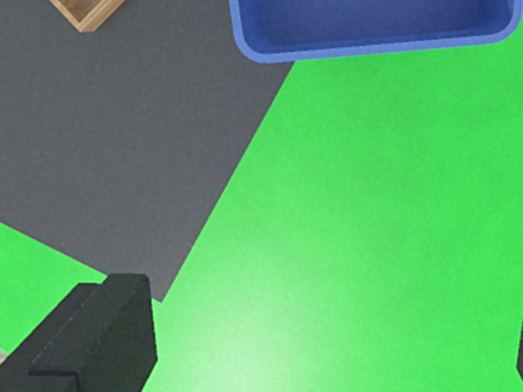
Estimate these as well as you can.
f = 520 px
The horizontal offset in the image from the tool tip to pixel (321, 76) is 0.6 inches to the left.
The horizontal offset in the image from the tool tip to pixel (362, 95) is 0.7 inches to the right.
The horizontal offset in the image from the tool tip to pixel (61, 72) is 8.5 inches to the left.
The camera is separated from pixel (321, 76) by 15.8 inches.
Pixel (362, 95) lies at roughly 15.9 inches from the camera.
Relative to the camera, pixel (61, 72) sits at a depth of 15.8 inches.
